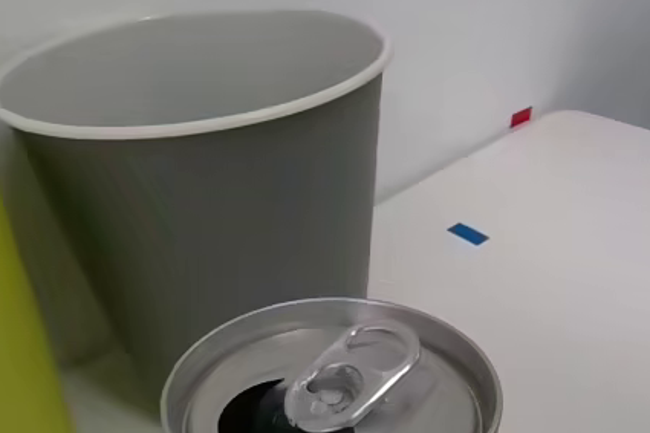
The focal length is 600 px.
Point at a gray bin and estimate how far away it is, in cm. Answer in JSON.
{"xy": [185, 179], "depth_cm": 25.1}
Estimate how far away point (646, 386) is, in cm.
41.0
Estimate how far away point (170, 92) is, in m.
0.408
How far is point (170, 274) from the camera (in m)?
0.291
